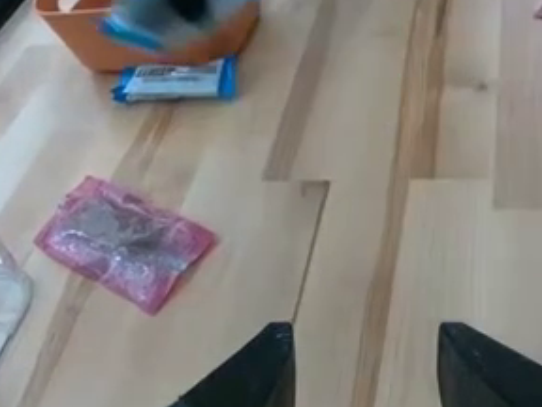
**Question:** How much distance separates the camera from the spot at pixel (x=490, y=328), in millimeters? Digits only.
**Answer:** 255

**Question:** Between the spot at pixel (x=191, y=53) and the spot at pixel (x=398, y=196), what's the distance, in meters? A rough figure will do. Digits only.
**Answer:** 0.19

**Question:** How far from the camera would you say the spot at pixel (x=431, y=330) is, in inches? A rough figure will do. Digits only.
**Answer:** 10

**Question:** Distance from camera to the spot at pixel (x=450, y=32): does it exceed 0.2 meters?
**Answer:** Yes

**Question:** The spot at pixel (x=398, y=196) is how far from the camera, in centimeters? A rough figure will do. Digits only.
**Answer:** 32

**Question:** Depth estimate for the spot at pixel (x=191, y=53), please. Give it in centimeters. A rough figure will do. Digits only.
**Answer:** 43

